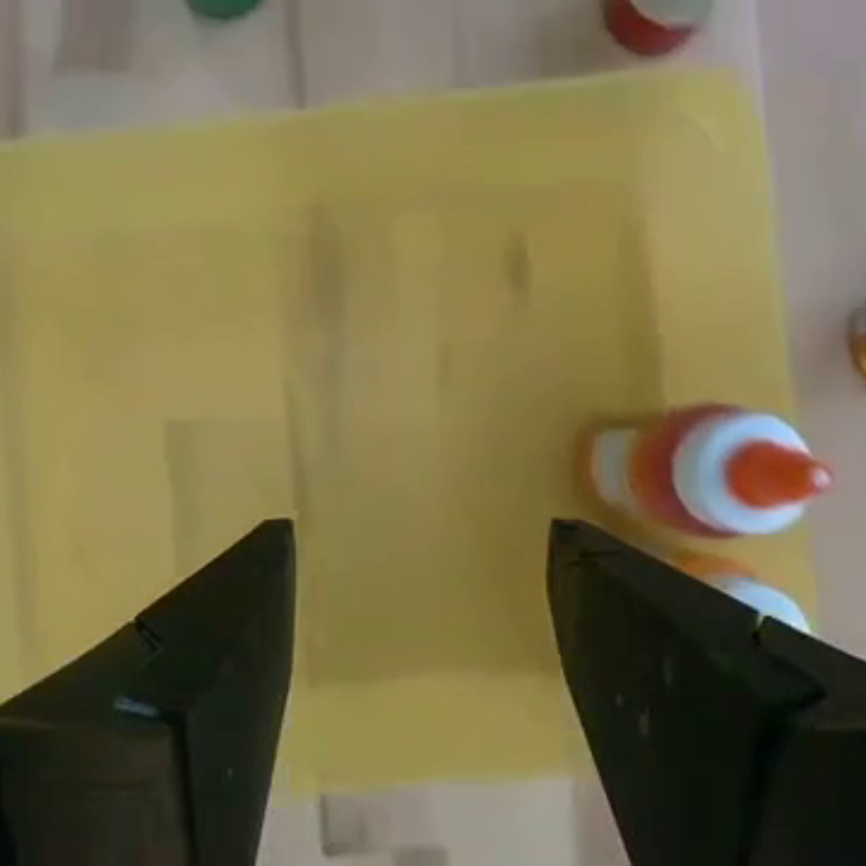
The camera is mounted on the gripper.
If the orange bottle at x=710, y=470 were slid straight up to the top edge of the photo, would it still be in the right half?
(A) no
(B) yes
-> B
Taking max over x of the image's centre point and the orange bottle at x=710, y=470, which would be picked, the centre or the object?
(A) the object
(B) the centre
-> A
